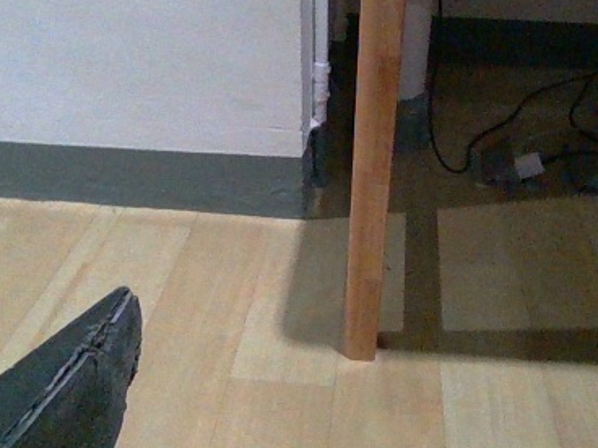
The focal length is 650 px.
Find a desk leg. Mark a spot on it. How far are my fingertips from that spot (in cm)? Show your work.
Where the fingertips would meet: pixel (395, 317), depth ≈ 10.2 cm
Desk leg: pixel (374, 176), depth ≈ 61.8 cm
Ahead = object depth − fingertip depth = 61.8 − 10.2 = 51.6 cm
Right of the fingertips ≈ 2.5 cm
Down from the fingertips ≈ -2.6 cm
Total distance = √(ahead² + right² + down²) = √(51.6² + 2.5² + (-2.6)²) = 51.7 cm
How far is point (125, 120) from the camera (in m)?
0.92
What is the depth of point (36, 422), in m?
0.07
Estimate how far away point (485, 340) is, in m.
0.81
